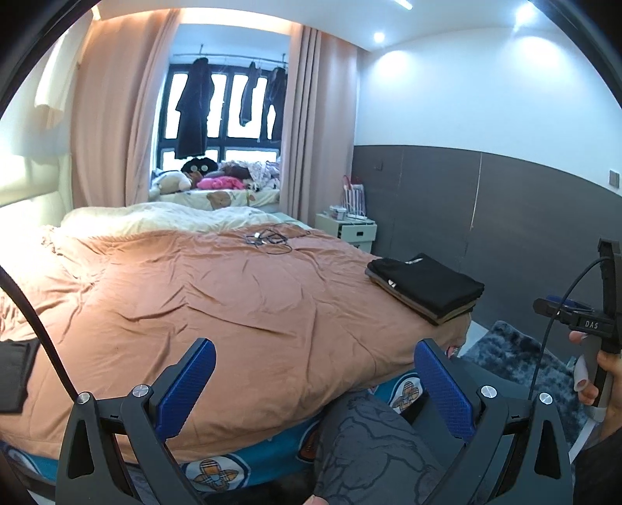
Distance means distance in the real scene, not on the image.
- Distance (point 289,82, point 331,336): 1894 mm
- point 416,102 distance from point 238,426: 2075 mm
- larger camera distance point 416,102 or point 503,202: point 416,102
